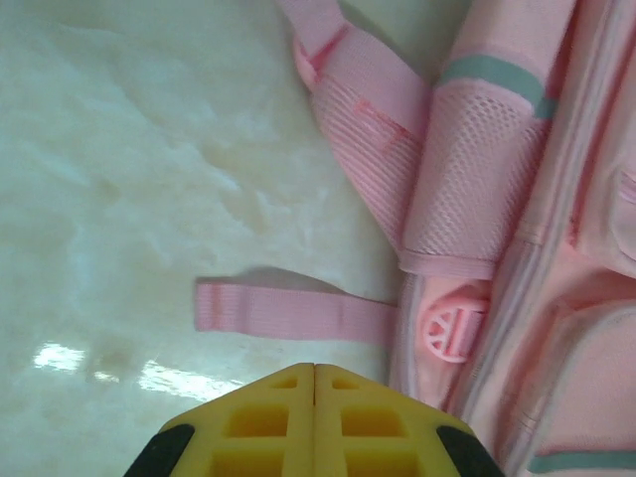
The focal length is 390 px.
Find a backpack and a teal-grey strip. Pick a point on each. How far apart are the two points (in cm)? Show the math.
Backpack: pixel (493, 174), depth ≈ 17.3 cm
Teal-grey strip: pixel (493, 70), depth ≈ 16.0 cm
Offset across the image ≈ 4.1 cm
Depth offset = 17.3 − 16.0 = 1.3 cm
Total distance = √(offset across the image² + depth offset²) = √(4.1² + 1.3²) = 4.3 cm
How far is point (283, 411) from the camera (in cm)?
7.1
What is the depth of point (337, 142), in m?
0.192
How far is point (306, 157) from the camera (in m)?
0.201
